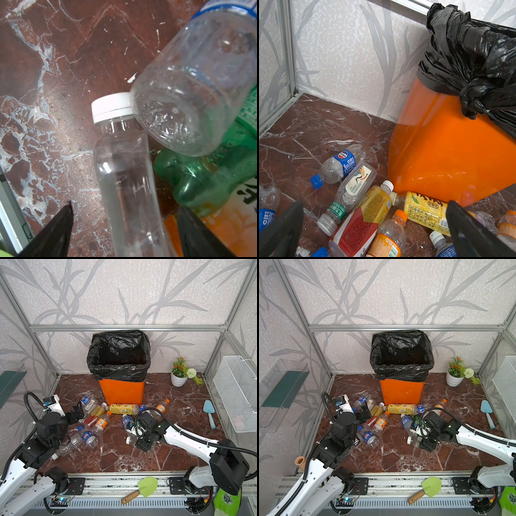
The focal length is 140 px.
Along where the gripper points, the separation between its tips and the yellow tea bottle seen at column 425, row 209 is 15.9 centimetres.
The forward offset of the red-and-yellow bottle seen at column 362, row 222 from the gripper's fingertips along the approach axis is 11.4 centimetres.
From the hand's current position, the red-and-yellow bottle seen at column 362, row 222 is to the left.
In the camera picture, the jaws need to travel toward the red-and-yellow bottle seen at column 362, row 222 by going down.
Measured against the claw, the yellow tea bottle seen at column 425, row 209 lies right.
